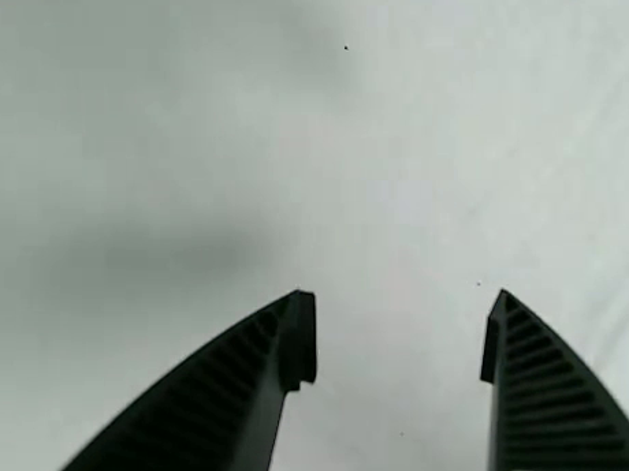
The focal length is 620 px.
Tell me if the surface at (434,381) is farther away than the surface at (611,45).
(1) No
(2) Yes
2
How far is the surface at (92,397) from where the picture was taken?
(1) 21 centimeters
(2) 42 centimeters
1
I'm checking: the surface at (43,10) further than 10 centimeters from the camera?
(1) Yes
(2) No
1
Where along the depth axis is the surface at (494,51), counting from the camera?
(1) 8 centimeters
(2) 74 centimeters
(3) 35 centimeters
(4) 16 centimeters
4
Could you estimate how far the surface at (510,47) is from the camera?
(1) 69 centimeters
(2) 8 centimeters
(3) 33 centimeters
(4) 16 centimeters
4
